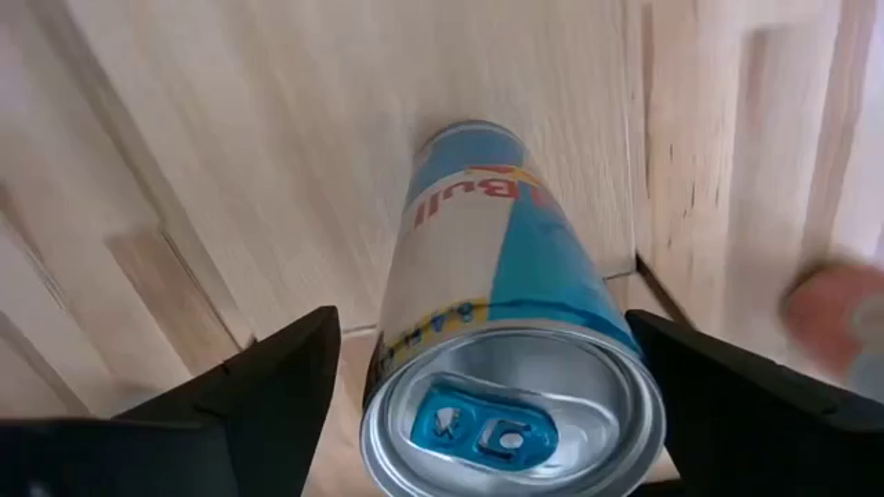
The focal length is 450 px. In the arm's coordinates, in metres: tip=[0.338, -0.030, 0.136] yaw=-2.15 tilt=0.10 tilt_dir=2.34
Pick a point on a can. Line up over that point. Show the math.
Can: pixel (514, 402)
Going straight down, the gripper lands at: (493, 324)
Offset right in the image ≈ 0.003 m
Offset up in the image ≈ 0.002 m
Image right, in the arm's axes = (cos(yaw), sin(yaw)) = (cos(-2.15), sin(-2.15)) = (-0.547, -0.837)
Image up, in the arm's axes = (-sin(yaw), cos(yaw)) = (0.837, -0.547)
Move = offset right × image right + offset up × image up = 0.003 × (-0.547, -0.837) + 0.002 × (0.837, -0.547) = (0.000, -0.004) m
Target = tip + move = (0.338, -0.030) + (0.000, -0.004) = (0.338, -0.034) m
Length of the move = √(0.000² + (-0.004)²) = 0.004 m
Lined up before moving (within 0.02 m)? 0.004 < 0.02, so yes
